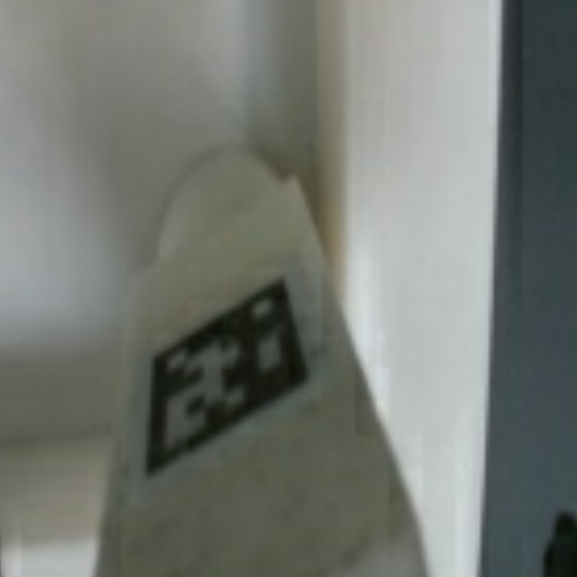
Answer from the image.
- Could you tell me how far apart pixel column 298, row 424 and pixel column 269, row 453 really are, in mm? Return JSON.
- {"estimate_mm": 4}
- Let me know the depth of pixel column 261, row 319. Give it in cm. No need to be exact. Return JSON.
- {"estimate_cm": 9}
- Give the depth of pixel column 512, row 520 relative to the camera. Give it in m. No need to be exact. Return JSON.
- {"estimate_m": 0.17}
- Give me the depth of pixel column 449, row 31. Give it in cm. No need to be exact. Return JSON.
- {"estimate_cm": 11}
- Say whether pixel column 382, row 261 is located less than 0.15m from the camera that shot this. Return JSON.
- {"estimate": true}
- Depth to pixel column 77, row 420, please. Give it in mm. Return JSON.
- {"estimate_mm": 140}
